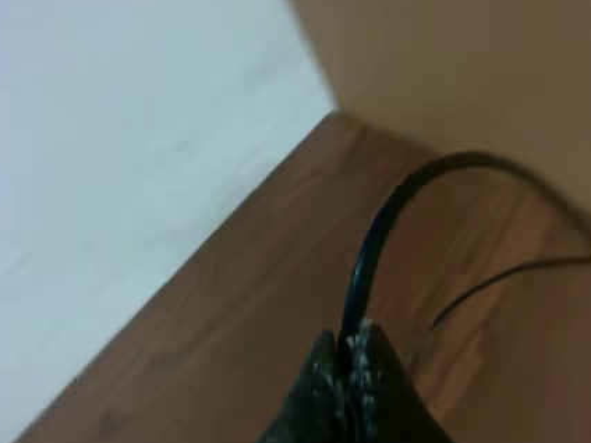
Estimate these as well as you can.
Input: quick q: pixel (243, 383) farther from cam than pixel (191, 165)? (yes/no)
Output: No
Input: What's the range from the camera to pixel (234, 162)?
Output: About 57.5 cm from the camera.
Input: What is the depth value of pixel (501, 13)?
Output: Its depth is about 32.3 cm.
